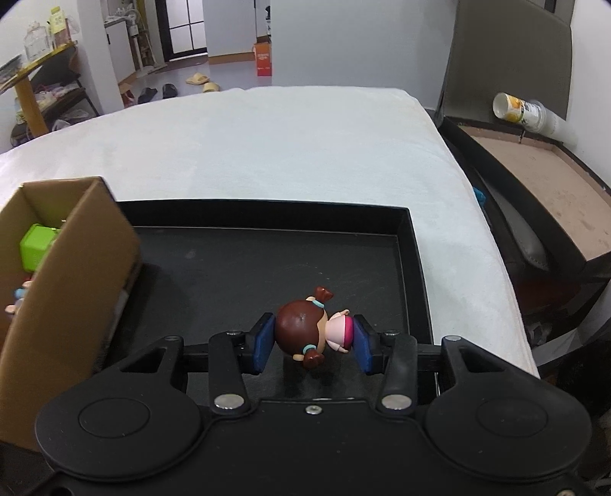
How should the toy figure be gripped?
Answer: Gently, with light, even pressure.
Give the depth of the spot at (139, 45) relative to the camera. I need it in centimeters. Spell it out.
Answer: one hundred ninety-four centimetres
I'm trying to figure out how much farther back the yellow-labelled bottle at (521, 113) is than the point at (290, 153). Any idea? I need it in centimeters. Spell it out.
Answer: ten centimetres
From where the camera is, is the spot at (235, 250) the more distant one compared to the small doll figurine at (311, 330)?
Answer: yep
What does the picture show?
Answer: It shows a two-fingered gripper closing on a small toy figure above a black tray on a white-covered table.
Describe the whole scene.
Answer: A black gripper with blue pads holds a small brown-haired doll figurine over a black tray on a table covered in white. An open cardboard box with a green block inside stands on the left. Behind the table are a chair, a doorway and several shoes on the floor.
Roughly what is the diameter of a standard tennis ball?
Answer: About 6.7 cm.
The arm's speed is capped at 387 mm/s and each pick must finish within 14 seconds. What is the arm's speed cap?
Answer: The arm's speed is capped at 387 mm/s.
